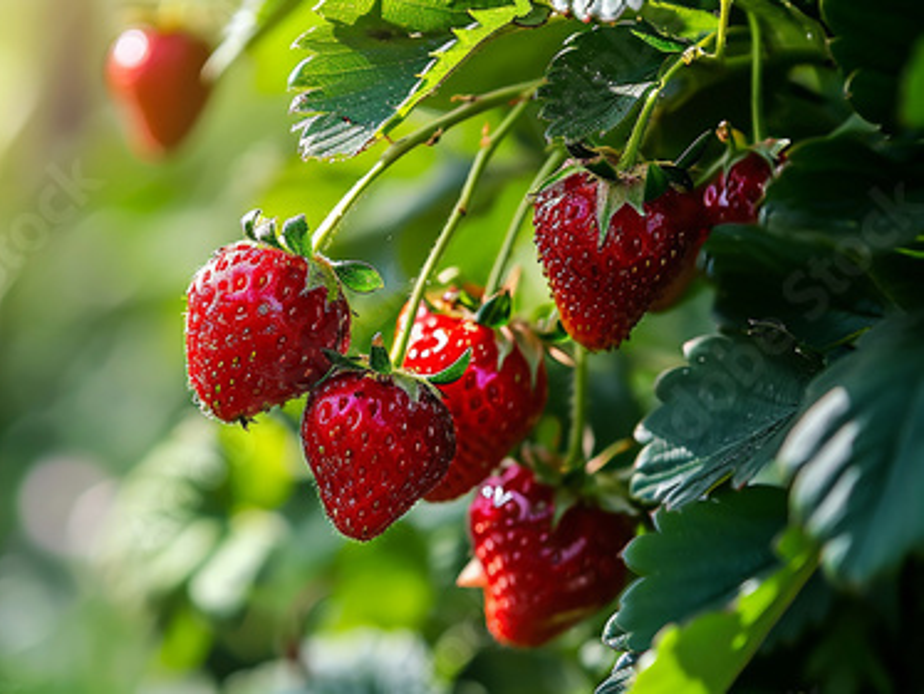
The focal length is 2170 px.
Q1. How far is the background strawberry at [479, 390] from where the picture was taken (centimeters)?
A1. Maybe 43.6cm.

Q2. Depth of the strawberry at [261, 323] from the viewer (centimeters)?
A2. About 42.2cm.

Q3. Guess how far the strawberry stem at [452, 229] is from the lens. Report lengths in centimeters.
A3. That's 41.5cm.

